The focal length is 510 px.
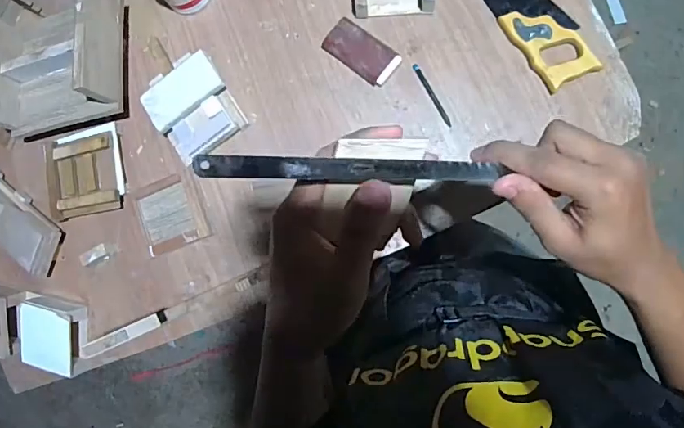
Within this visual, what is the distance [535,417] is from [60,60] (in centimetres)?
77.8

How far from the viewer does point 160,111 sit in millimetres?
675

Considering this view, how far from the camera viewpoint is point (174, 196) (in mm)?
717

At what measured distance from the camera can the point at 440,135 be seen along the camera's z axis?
0.704 meters

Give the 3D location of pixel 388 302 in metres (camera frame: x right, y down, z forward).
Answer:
(0.046, 0.089, 0.501)

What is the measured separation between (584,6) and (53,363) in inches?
39.68

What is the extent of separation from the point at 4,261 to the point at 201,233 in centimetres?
37.4

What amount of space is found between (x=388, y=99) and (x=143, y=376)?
4.081ft

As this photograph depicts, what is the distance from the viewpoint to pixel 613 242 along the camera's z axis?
28.0cm

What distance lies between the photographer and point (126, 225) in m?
0.733

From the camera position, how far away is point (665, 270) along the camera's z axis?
0.293 meters

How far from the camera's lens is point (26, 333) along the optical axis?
672 mm

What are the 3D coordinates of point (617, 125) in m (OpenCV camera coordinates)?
(0.422, -0.129, 0.680)

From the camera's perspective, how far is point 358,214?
10.34 inches

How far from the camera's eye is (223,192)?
2.399 feet

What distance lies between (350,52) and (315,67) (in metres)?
0.062

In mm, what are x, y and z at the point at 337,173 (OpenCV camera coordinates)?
(-2, -21, 257)
